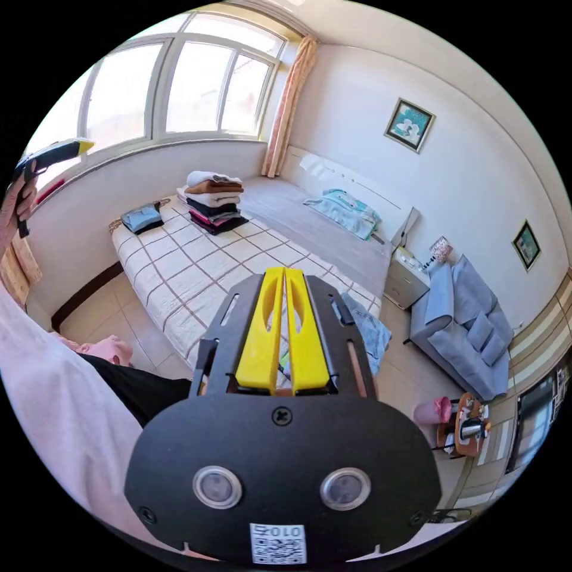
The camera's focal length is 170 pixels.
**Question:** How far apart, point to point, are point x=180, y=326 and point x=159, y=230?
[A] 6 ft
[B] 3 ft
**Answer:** B

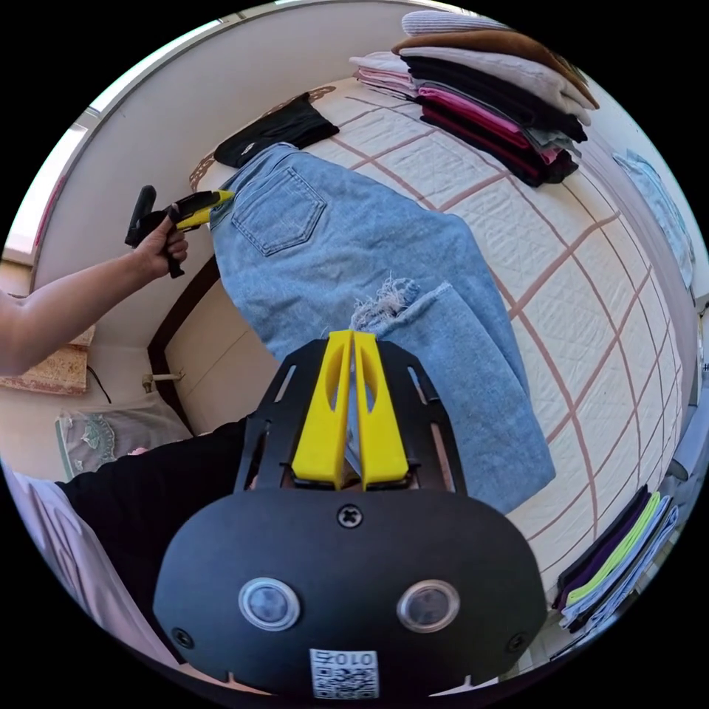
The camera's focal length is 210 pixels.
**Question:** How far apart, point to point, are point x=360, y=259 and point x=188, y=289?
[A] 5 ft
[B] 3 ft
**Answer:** A

